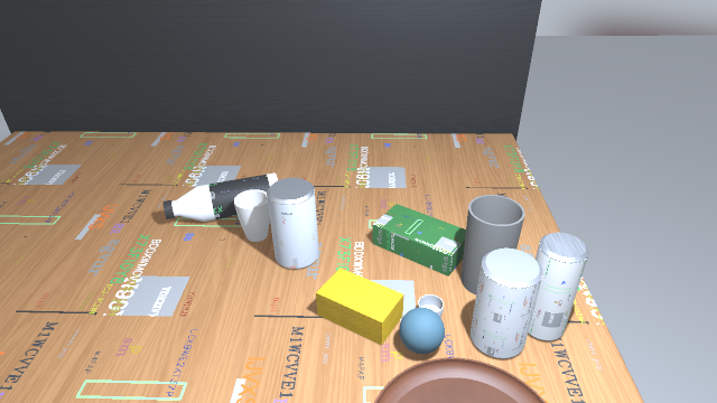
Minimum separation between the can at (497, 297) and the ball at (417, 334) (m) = 0.036
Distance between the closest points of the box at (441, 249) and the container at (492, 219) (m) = 0.012
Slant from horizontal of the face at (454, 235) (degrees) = 0
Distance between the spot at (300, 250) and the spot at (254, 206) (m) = 0.133
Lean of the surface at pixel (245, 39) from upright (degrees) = 0
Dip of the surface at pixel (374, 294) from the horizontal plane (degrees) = 0
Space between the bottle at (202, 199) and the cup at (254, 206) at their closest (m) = 0.022
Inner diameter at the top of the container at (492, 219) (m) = 0.065
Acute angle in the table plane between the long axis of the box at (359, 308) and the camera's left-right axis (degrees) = 32
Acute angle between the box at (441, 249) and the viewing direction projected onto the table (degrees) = 54
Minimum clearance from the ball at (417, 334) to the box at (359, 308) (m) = 0.014
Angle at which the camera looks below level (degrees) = 34
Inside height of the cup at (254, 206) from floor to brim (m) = 0.065
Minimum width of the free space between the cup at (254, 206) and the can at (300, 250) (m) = 0.028
